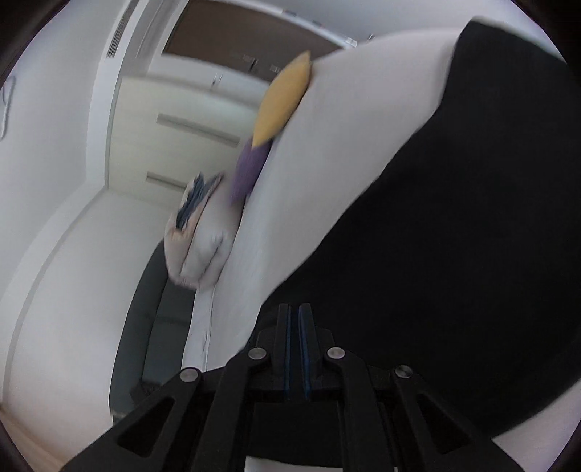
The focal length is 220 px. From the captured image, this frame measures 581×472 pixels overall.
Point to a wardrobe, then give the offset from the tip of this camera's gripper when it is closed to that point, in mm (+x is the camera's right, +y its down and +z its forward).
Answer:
(189, 127), offset (-1061, -1341, 1816)

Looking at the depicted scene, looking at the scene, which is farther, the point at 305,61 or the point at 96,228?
the point at 96,228

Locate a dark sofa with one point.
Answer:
(153, 309)

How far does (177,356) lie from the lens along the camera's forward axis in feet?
4.61

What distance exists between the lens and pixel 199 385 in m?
0.07

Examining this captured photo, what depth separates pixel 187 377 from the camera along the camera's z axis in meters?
0.07

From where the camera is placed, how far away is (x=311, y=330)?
0.10m

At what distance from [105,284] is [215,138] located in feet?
6.05

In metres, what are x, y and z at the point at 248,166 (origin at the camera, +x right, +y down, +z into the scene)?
(-0.173, -0.354, 0.879)

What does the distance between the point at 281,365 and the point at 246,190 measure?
0.94 meters

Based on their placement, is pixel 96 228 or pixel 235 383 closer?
pixel 235 383

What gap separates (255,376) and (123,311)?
2.13m

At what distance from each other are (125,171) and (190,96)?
1195 millimetres

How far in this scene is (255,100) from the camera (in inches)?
84.71

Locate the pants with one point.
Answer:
(454, 236)

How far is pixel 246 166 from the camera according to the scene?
88.2 centimetres

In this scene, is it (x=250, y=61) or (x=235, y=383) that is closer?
(x=235, y=383)

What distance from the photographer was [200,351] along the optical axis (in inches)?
43.59

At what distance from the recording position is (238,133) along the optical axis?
6.845 ft

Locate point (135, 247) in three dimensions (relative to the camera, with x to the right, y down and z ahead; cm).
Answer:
(-165.9, -4.7, 202.6)
